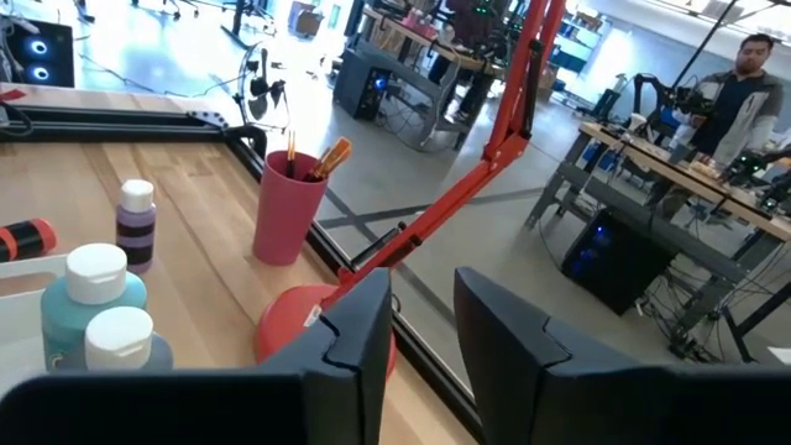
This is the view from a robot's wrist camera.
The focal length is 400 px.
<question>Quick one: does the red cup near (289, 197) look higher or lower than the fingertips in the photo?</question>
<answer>higher</answer>
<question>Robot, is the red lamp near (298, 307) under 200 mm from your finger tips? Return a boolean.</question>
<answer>false</answer>
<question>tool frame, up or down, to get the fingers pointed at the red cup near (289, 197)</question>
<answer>down</answer>
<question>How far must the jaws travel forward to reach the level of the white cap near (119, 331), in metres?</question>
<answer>0.061 m</answer>
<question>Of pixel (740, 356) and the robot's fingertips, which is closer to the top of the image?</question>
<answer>the robot's fingertips</answer>
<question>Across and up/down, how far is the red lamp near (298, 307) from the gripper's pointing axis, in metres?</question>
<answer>left 0.112 m / down 0.183 m</answer>
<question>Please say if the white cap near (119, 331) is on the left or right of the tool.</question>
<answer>left</answer>
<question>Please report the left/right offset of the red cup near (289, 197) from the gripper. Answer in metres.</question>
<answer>left 0.127 m</answer>
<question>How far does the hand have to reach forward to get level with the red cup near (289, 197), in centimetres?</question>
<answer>33.5 cm</answer>
